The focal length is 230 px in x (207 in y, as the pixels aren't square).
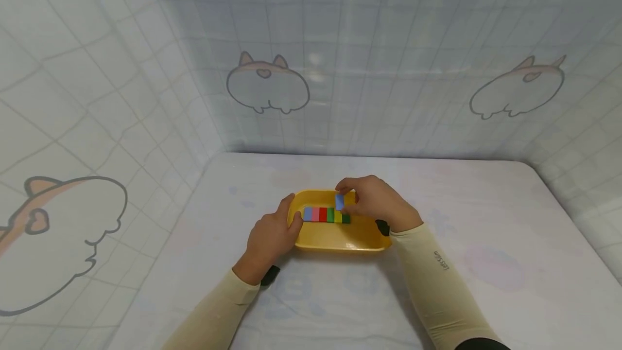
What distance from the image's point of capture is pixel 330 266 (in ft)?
1.65

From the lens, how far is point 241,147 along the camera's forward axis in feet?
2.50

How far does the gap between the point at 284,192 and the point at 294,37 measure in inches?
16.60

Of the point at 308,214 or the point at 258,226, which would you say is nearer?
the point at 258,226

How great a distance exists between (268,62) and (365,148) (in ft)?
1.23

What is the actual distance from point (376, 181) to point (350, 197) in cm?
9.6

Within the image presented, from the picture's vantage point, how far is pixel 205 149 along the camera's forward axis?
70.0 centimetres

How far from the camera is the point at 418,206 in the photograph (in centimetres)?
59.8

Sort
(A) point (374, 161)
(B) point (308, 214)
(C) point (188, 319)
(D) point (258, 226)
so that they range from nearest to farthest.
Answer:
(C) point (188, 319) < (D) point (258, 226) < (B) point (308, 214) < (A) point (374, 161)

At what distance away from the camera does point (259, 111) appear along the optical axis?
619 millimetres

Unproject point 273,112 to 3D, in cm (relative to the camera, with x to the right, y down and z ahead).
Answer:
(-12.6, -19.1, 61.7)

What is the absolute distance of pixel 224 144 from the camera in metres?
0.75

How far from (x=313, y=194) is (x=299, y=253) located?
0.16m

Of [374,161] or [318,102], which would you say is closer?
[318,102]

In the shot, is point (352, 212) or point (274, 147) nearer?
point (352, 212)

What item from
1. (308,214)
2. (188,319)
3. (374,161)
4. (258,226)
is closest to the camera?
(188,319)

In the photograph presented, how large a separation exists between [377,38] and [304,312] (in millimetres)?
614

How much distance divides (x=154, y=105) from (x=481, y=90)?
2.391ft

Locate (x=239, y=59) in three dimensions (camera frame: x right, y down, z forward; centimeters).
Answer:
(-17.7, -28.3, 49.9)

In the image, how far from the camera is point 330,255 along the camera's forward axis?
0.52 meters

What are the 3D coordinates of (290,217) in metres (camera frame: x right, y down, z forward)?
(-0.067, 0.107, 0.516)

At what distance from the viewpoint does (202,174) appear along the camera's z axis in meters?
0.68

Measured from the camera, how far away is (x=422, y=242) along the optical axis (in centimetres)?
39.3
